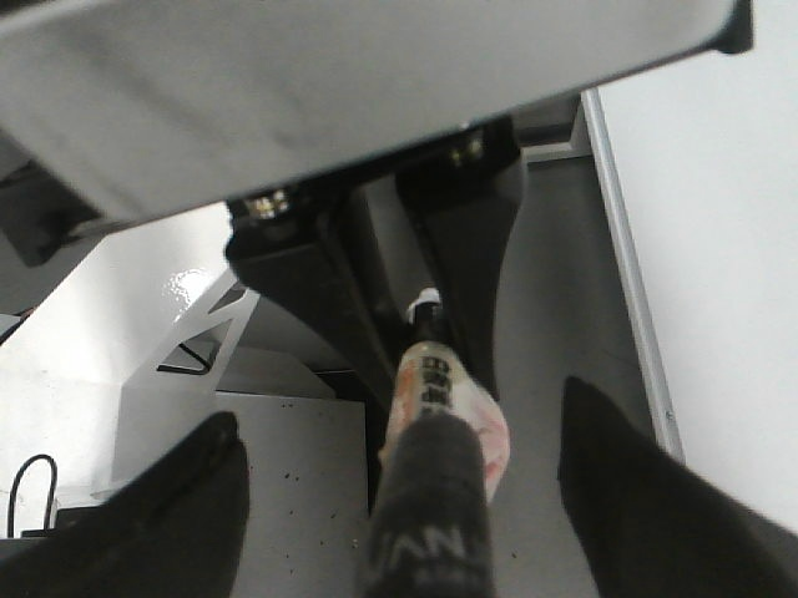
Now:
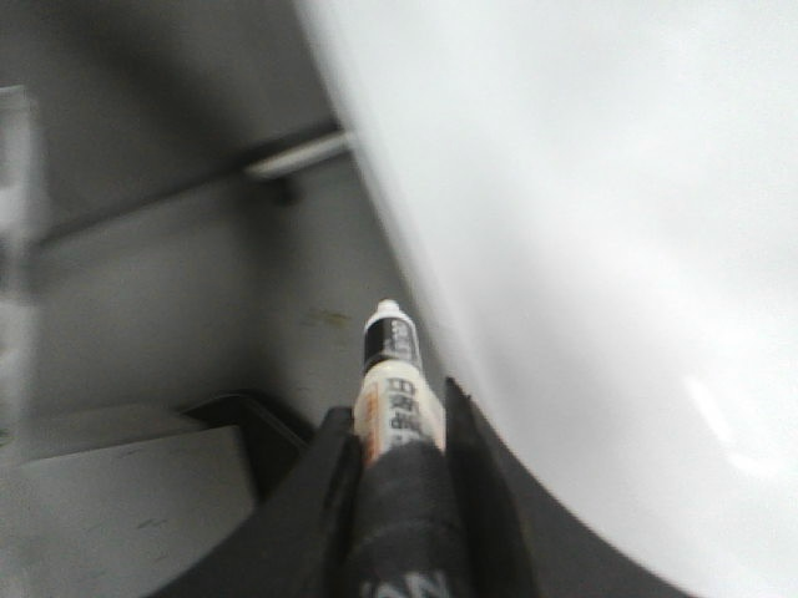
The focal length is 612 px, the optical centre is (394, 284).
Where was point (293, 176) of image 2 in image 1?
hidden
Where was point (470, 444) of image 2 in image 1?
on the gripper
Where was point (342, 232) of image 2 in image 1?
hidden
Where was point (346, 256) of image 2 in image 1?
hidden
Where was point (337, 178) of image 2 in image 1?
hidden
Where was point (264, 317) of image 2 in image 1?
[405, 306]
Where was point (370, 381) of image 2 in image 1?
moved
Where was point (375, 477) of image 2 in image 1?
on the gripper
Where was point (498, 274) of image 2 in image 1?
[756, 386]
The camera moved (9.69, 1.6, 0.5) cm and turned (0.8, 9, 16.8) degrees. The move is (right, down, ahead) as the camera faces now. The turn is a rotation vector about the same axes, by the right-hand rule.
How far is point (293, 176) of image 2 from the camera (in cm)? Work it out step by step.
In image 1: hidden, so can't triangulate
Depth by eye ≈ 124.6 cm
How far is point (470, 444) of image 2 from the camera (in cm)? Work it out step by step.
In image 1: it moves with the camera, so can't triangulate
Depth by eye ≈ 9.4 cm
